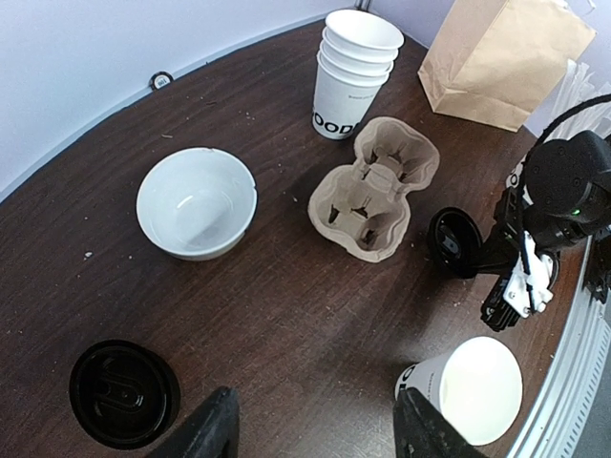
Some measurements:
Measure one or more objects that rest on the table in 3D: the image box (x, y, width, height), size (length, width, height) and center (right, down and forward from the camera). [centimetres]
white bowl: [137, 148, 120, 112]; [11.5, 11.4, 6.5]; [-10.9, -1.7, 31.7] cm
cardboard cup carrier: [308, 117, 131, 145]; [20.7, 10.3, 4.8]; [8.5, -5.0, 37.6] cm

